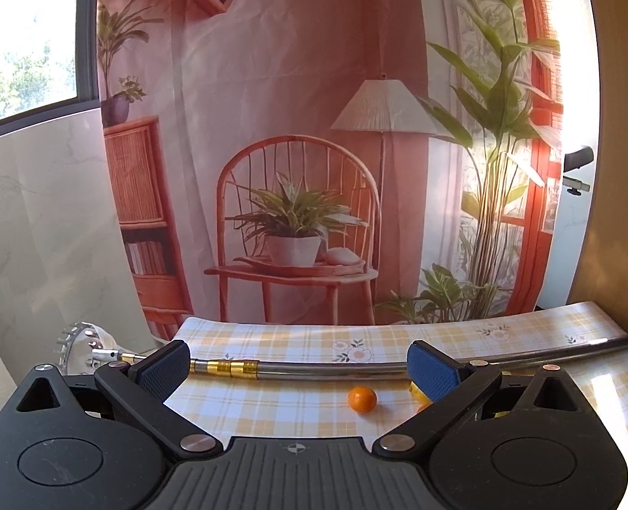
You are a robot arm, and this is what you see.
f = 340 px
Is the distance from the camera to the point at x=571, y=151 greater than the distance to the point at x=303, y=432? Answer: yes
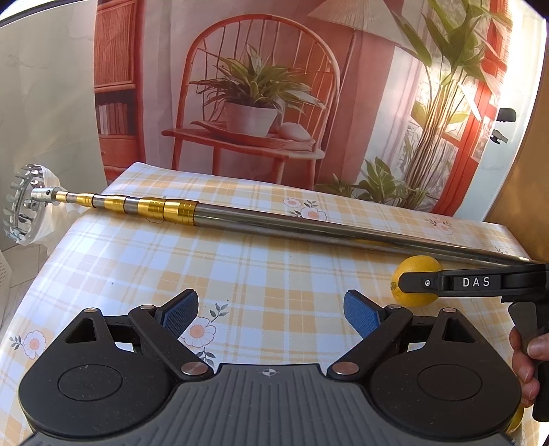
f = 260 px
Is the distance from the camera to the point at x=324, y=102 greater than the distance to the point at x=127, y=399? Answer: yes
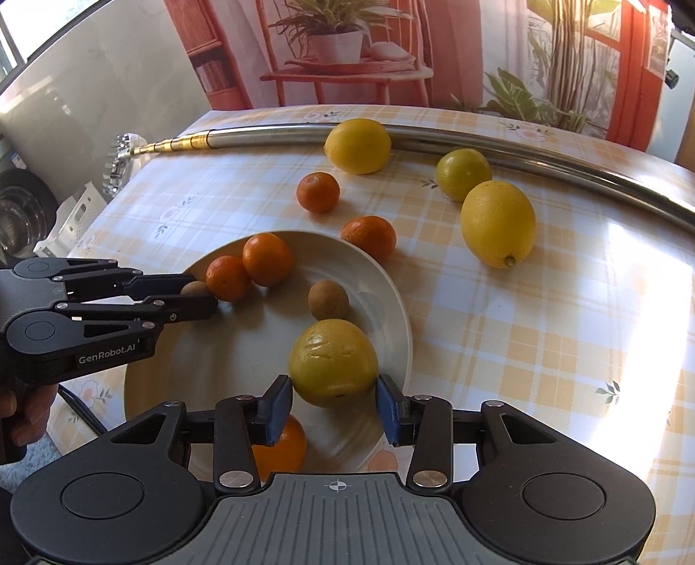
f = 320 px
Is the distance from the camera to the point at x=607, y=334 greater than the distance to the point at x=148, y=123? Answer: no
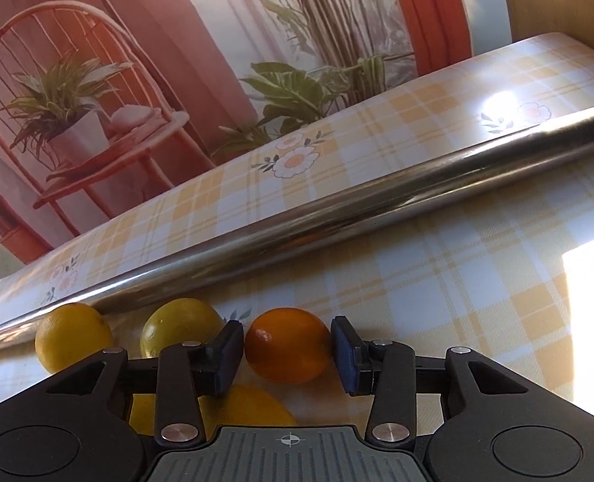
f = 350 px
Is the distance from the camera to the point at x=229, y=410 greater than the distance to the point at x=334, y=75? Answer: no
